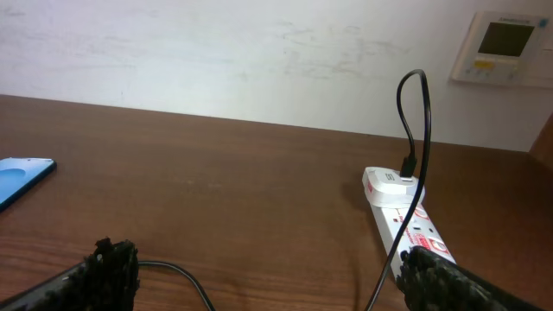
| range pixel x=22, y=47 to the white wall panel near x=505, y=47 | 952 millimeters. |
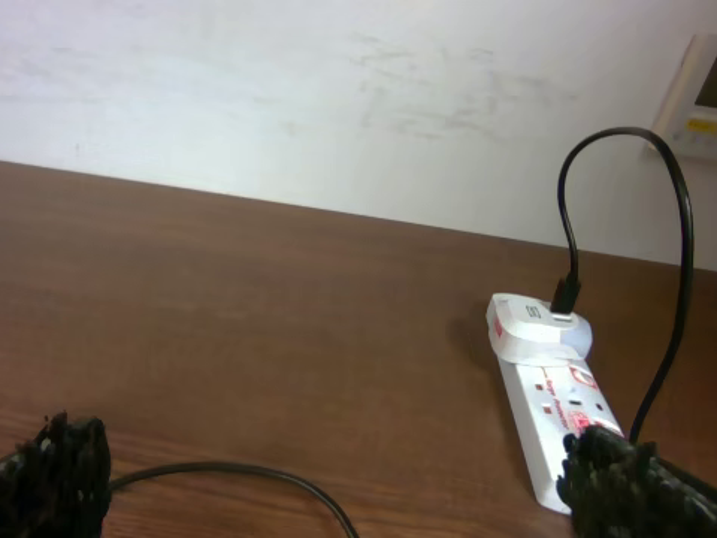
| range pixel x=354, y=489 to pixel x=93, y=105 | 541 millimeters. |
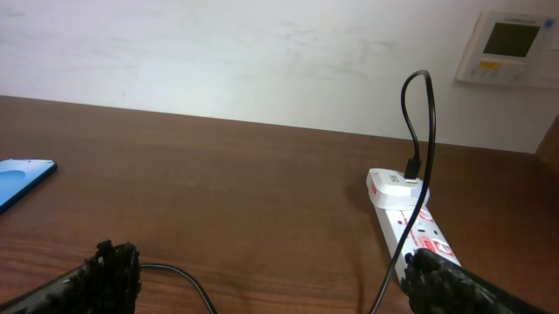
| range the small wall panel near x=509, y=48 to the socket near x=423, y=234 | 432 millimeters. |
